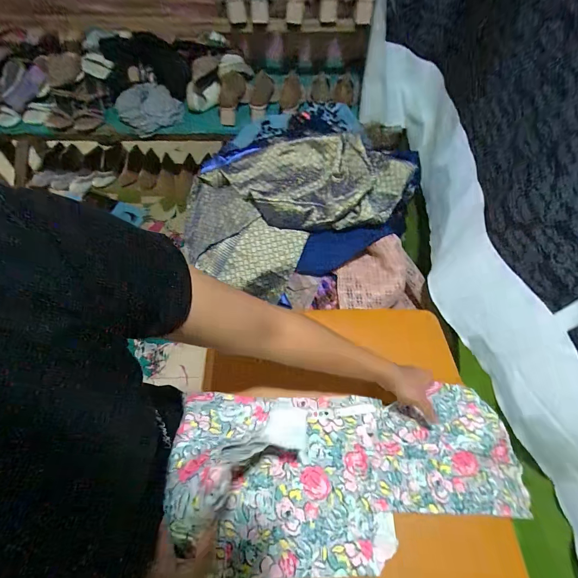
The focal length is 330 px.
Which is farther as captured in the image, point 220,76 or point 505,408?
point 220,76

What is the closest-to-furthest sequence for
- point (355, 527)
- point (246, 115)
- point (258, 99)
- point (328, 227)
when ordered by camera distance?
point (355, 527), point (328, 227), point (246, 115), point (258, 99)

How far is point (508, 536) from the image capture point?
0.612 m

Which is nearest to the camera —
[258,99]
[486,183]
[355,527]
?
[355,527]

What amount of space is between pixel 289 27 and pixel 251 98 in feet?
0.937

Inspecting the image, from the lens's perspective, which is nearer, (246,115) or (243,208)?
(243,208)

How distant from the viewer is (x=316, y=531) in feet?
1.566

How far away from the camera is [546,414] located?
59.4 centimetres

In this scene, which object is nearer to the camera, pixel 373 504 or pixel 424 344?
pixel 373 504

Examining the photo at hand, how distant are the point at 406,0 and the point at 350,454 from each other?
1.109 metres

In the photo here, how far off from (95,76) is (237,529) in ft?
4.917

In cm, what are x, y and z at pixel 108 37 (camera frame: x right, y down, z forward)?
(-61.2, -85.6, 110.5)

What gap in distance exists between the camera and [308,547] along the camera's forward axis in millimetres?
464

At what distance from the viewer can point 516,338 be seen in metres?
0.606

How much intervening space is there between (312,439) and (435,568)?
0.377m

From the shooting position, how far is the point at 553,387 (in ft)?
1.873

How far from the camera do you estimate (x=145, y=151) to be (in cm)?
159.5

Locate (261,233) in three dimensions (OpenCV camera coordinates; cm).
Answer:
(-7.3, -14.5, 85.4)

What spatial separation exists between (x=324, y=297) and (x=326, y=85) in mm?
814

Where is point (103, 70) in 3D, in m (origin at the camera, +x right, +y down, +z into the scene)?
(-0.674, -0.792, 1.181)

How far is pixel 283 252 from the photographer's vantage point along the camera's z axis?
0.850 metres

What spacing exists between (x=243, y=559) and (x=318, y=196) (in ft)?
2.384

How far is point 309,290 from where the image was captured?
880 millimetres
